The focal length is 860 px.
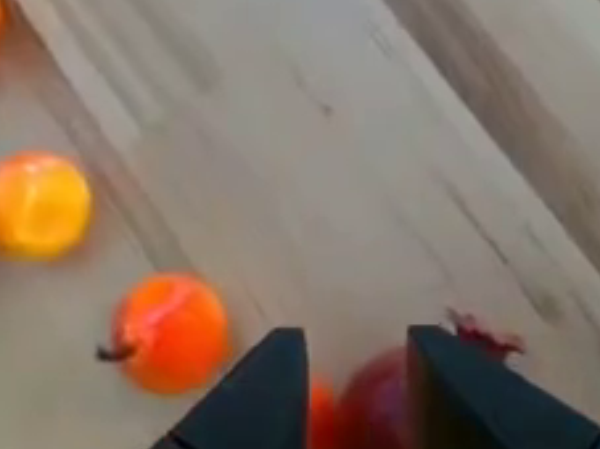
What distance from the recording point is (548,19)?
230 mm

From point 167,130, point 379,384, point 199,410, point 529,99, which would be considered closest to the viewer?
point 199,410

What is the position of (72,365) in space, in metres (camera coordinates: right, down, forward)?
(-0.068, 0.042, 0.253)

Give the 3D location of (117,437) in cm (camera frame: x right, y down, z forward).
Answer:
(-5.3, 6.2, 24.9)

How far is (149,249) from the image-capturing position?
0.25 m

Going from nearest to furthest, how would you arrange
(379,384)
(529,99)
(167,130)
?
(379,384) → (529,99) → (167,130)

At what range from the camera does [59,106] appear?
0.855ft

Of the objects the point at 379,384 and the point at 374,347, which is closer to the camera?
the point at 379,384

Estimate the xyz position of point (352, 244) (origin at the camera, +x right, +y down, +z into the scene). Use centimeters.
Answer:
(1.4, 0.5, 23.7)

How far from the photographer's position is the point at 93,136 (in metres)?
0.26

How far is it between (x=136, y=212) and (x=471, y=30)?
0.359 feet

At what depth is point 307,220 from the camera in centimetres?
24.1

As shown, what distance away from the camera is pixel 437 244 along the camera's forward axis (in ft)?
0.76

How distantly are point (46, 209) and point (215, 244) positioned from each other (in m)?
0.05

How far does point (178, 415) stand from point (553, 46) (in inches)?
5.75

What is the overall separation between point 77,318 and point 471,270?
4.56 inches

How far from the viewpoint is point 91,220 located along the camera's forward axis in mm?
255

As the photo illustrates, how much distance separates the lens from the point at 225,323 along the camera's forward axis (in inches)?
9.25

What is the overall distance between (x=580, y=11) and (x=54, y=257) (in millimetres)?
160

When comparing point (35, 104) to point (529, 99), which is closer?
point (529, 99)

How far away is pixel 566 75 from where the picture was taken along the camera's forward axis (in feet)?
0.75

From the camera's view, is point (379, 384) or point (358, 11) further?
point (358, 11)
